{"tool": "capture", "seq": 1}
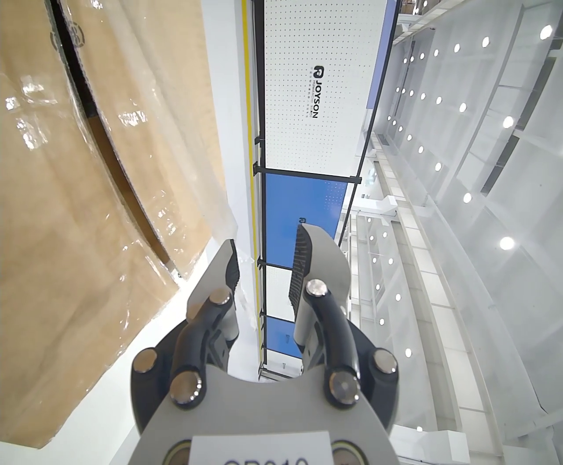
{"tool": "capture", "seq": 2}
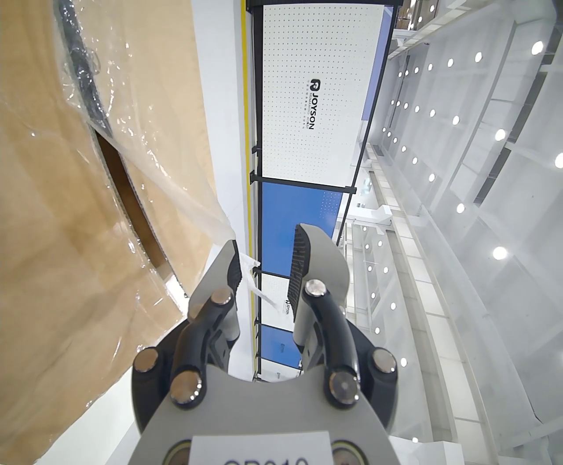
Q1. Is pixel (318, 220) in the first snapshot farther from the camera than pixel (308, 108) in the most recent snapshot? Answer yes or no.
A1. yes

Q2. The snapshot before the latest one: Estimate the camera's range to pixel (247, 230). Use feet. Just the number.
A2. 8.3

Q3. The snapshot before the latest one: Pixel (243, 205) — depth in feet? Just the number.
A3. 7.5

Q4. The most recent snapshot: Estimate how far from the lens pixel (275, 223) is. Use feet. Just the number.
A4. 9.0

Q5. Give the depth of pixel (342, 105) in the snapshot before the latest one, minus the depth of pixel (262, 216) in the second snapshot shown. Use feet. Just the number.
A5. -2.9

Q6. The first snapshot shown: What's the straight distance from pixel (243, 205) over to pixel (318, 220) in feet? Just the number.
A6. 3.1

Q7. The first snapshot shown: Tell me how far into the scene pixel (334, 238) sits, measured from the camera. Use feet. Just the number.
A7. 8.7

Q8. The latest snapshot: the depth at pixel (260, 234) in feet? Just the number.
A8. 9.5

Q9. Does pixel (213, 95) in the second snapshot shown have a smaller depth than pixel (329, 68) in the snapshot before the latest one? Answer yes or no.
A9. yes

